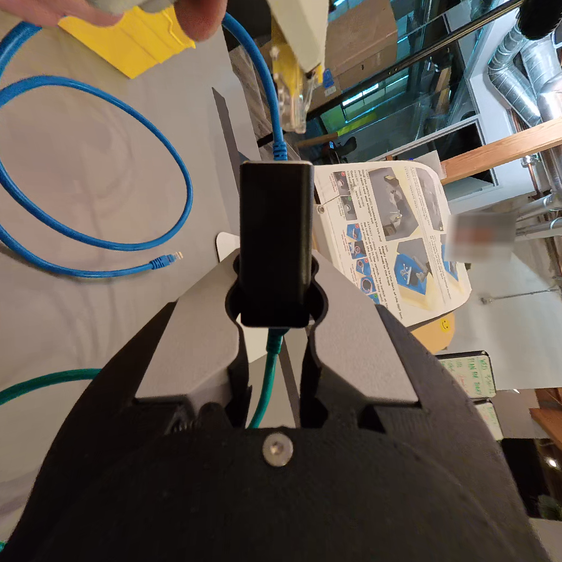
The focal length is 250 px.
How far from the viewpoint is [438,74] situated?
13.248ft

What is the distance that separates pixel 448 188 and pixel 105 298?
15.346 feet

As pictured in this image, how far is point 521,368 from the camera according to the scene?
12.402 feet

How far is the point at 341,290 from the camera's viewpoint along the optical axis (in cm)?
10.0

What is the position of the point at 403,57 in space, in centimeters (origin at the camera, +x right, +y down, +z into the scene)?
(189.4, -348.8, 389.3)

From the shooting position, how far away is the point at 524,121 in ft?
9.756

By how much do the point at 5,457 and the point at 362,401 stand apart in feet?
0.765

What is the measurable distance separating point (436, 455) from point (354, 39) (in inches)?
164.46

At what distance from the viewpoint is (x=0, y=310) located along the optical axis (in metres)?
0.172

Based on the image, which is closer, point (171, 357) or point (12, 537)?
point (12, 537)

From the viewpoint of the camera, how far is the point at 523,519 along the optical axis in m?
0.046

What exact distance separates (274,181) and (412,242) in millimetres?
422

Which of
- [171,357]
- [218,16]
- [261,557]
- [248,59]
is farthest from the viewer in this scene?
[248,59]

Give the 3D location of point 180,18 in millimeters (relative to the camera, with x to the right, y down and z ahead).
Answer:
(-39, -100, 93)

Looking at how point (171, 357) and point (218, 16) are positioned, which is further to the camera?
point (218, 16)

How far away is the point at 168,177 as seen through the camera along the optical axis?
353 millimetres

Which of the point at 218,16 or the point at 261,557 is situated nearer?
the point at 261,557

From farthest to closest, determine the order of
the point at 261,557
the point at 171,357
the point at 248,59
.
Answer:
the point at 248,59, the point at 171,357, the point at 261,557

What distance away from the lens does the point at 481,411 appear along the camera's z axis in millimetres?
1362

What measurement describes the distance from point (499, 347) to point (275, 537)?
5115 millimetres

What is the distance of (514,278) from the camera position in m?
3.739

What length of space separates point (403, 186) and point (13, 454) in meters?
0.561

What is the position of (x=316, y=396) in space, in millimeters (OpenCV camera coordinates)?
(10, 34, 76)
